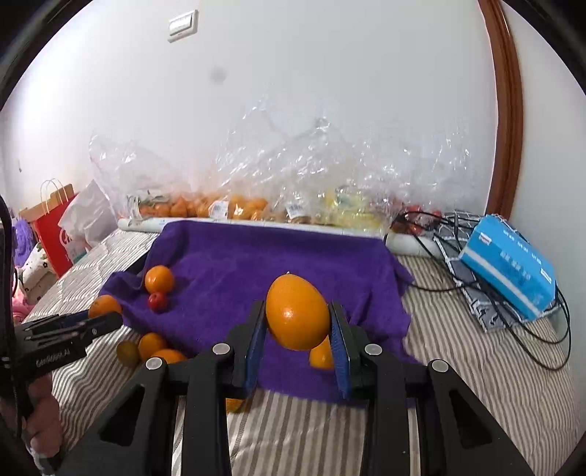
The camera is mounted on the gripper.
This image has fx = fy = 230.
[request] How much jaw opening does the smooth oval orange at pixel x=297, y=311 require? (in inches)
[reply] 1.2 in
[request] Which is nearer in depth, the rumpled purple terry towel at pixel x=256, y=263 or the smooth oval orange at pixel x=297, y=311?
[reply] the smooth oval orange
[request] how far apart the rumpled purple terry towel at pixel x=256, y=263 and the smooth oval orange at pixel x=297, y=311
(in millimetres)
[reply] 220 mm
